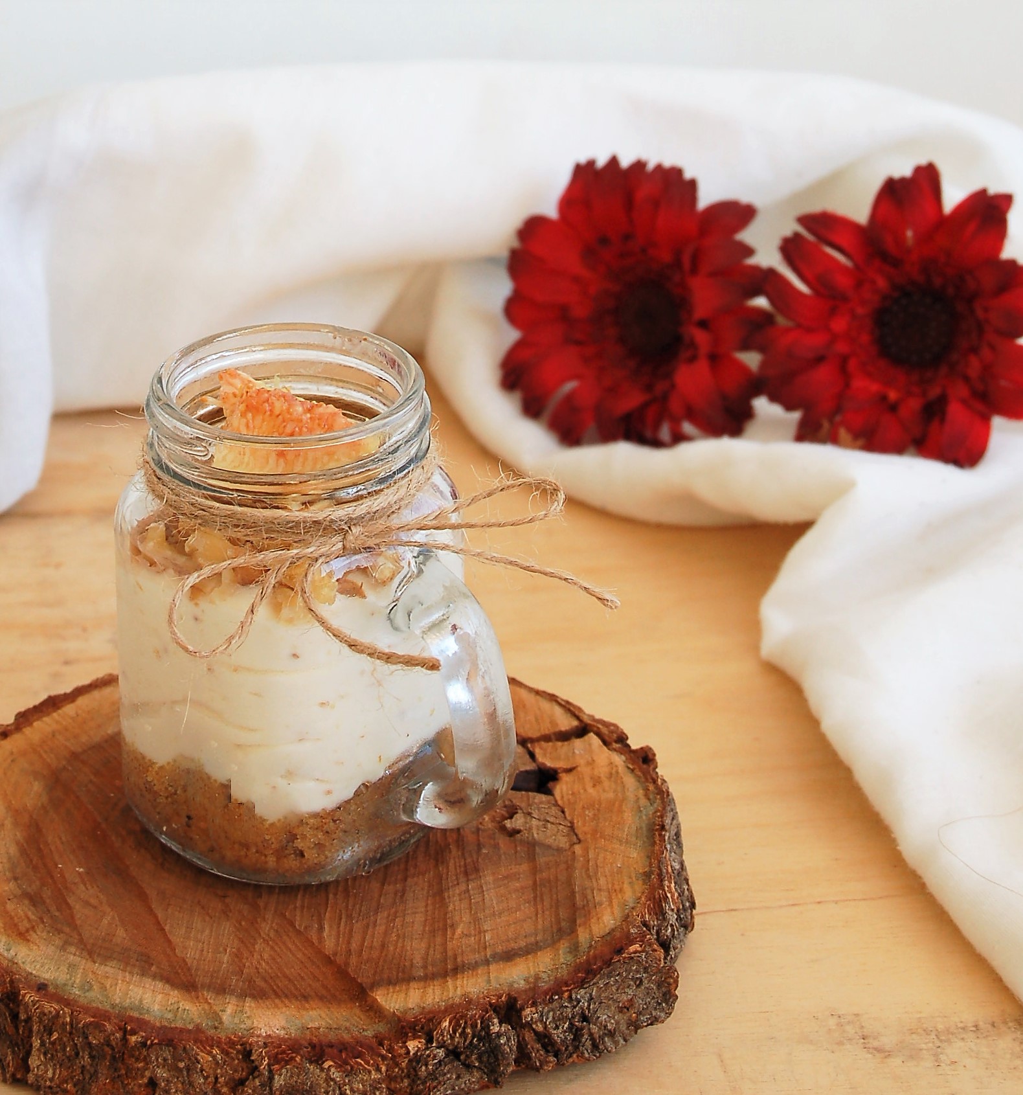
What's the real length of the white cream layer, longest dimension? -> 7.3 centimetres
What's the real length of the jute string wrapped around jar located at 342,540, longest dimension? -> 10.1 centimetres
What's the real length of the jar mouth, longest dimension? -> 6.6 centimetres
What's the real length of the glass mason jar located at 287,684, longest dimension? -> 12.6 centimetres
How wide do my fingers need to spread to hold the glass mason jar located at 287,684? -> 8.3 centimetres
